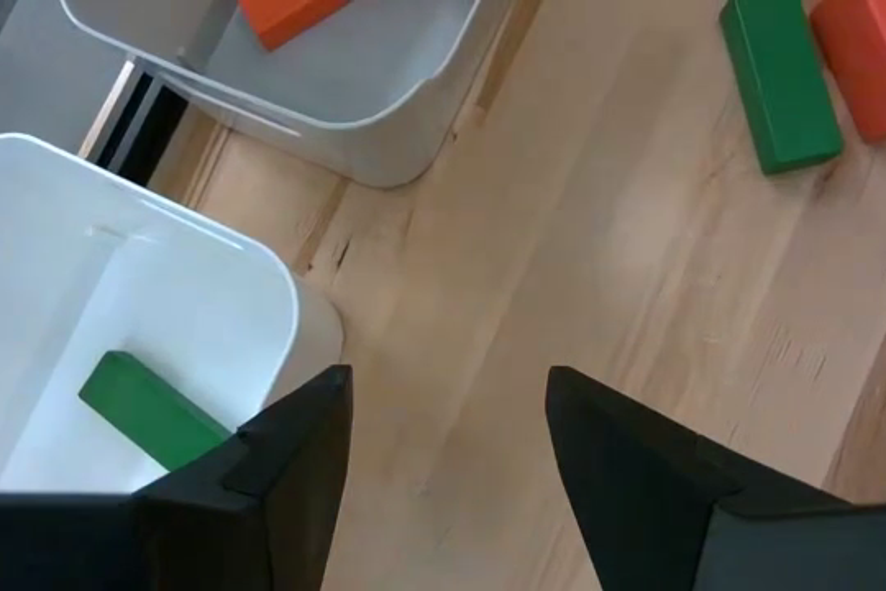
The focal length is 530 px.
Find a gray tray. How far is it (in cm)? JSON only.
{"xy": [358, 99], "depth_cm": 24.3}
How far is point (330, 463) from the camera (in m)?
0.083
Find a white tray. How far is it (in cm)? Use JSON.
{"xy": [178, 296], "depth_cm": 24.4}
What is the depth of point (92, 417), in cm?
24.3
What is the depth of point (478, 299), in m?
0.221
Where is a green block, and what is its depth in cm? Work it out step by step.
Pixel: (151, 417)
Endpoints: (130, 438), (172, 388)
Size in the image = √((172 − 130)² + (438 − 388)²) = 65 px
Actual size ≈ 2.7 cm
Depth = focal length × actual size / size in the image = 530 × 2.7 / 65 = 22.0 cm
